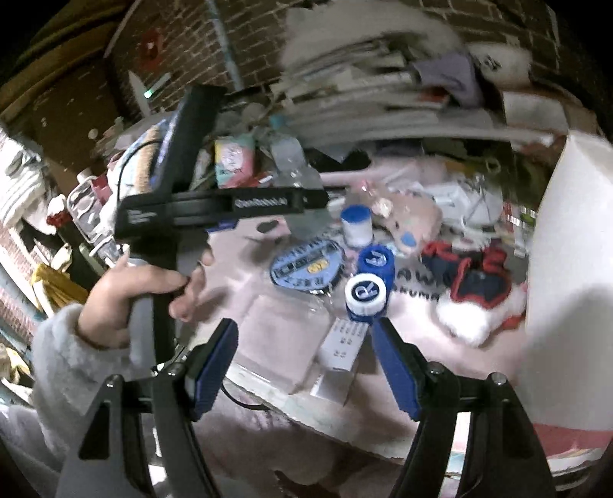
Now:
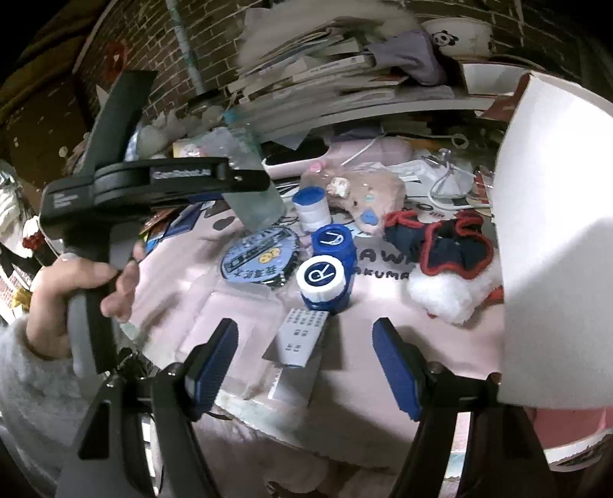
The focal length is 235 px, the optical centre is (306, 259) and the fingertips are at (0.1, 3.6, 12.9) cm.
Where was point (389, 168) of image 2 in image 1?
[427, 190]
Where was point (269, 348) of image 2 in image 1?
[316, 352]
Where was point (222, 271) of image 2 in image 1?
[271, 276]
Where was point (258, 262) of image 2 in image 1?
[307, 272]
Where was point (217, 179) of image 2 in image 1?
[292, 208]
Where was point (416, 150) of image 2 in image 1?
[452, 172]
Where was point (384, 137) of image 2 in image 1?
[424, 156]
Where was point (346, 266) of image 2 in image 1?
[387, 286]
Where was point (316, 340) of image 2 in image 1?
[359, 349]
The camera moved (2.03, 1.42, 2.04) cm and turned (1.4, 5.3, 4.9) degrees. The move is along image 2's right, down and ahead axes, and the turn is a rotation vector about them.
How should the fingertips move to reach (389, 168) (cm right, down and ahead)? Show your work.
Match in image 1: (427, 190)
Lens distortion: too large to triangulate
Estimated depth ≈ 25.0 cm
Right of the camera ≈ 9.9 cm
Down from the camera ≈ -10.7 cm
From the fingertips = (right, down, depth) − fingertips = (9.9, -10.7, 25.0) − (0.1, 3.6, 12.9) = (9.8, -14.3, 12.1) cm
Between the fingers? no
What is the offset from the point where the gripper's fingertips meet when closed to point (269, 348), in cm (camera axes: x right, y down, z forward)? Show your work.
Match in image 1: (316, 352)
Lens distortion: too large to triangulate
Estimated depth ≈ 12.1 cm
Right of the camera ≈ -2.0 cm
Down from the camera ≈ 4.9 cm
From the fingertips = (right, down, depth) − fingertips = (-2.0, 4.9, 12.1) − (0.1, 3.6, 12.9) = (-2.1, 1.3, -0.8) cm
Between the fingers? maybe
